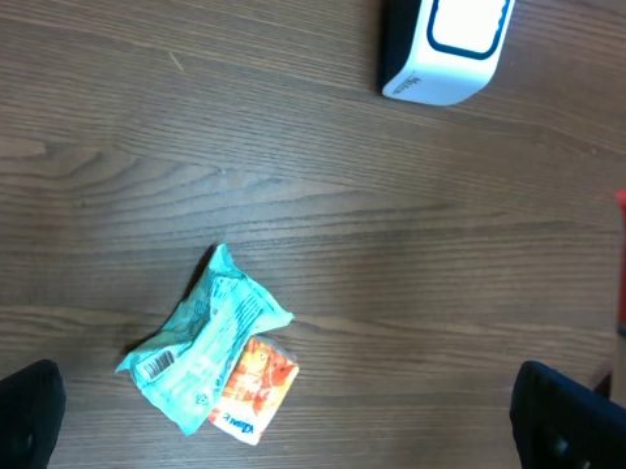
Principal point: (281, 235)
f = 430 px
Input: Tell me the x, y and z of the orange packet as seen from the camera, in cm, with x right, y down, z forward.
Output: (-1.2, 11.0, 34.1)
